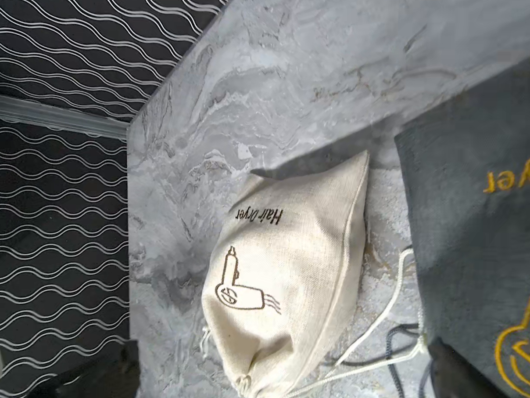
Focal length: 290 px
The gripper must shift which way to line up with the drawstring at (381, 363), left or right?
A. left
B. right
B. right
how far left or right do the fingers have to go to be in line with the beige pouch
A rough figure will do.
7 mm left.
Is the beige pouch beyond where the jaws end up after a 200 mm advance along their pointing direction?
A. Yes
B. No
B. No
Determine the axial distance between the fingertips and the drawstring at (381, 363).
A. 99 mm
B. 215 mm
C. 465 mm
A. 99 mm
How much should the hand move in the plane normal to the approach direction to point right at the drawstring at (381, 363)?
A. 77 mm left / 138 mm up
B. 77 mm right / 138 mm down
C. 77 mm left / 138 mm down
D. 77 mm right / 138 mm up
B. 77 mm right / 138 mm down
